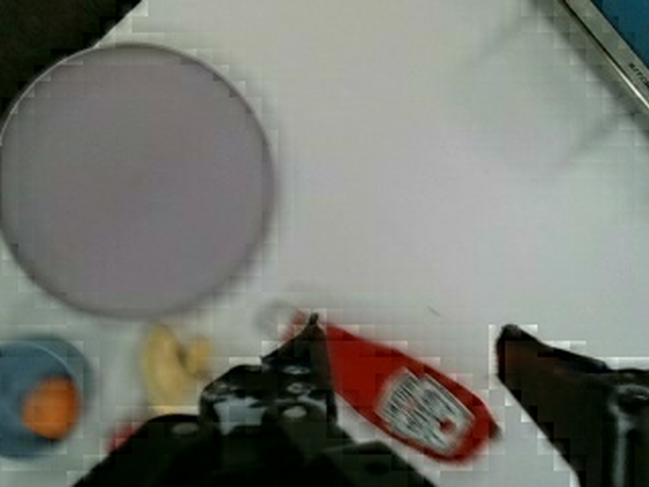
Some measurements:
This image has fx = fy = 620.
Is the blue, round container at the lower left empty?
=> No, it is not empty.
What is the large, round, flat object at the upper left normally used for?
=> It appears to be a plate, which is normally used for serving or holding food.
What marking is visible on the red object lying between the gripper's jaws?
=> A whitish label with dark markings
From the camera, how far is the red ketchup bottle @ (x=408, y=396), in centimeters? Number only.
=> 57
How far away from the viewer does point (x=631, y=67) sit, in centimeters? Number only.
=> 59
